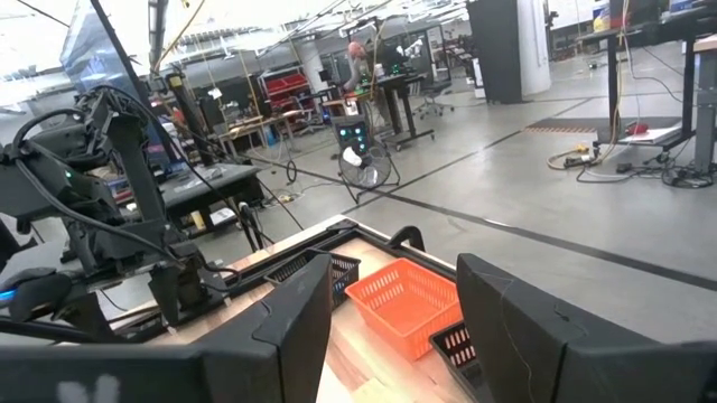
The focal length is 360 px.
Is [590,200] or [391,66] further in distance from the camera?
[391,66]

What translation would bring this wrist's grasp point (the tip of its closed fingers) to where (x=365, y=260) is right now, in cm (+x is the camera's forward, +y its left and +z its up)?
(61.4, -0.2, -9.5)

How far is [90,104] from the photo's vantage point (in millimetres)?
521

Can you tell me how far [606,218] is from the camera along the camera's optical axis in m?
2.17

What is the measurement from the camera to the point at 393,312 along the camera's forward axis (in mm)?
545

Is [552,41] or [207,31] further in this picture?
[552,41]

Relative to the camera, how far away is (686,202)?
83.12 inches

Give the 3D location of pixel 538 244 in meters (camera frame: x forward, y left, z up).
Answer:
(2.120, -1.047, -0.244)

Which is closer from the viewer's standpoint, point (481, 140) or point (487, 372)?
point (487, 372)

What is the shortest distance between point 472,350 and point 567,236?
6.582ft

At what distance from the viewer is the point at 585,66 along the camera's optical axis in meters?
5.20

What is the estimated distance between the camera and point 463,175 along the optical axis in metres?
3.47

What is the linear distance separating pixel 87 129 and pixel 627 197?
2807mm

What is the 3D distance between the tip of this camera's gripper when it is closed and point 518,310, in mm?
43

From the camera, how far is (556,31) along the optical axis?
5.01 m

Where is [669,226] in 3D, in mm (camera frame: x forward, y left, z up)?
(1945, -1676, -128)

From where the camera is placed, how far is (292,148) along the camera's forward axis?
16.858 ft

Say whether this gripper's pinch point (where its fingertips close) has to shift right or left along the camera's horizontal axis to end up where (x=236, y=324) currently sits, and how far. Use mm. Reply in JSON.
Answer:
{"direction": "left", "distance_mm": 33}

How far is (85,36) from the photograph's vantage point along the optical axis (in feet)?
3.19

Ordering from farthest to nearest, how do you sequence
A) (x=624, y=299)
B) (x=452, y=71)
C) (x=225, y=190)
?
(x=452, y=71), (x=624, y=299), (x=225, y=190)

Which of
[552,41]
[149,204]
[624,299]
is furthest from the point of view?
[552,41]

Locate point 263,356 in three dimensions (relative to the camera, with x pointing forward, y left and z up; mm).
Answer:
(53, 14, -23)

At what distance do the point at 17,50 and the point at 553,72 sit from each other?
21.523 feet

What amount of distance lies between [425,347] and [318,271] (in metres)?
0.40

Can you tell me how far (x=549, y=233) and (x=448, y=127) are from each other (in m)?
3.26

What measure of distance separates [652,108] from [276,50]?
415.3 centimetres

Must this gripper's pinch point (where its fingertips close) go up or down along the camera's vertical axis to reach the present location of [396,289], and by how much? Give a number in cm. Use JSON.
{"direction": "down", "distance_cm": 11.9}
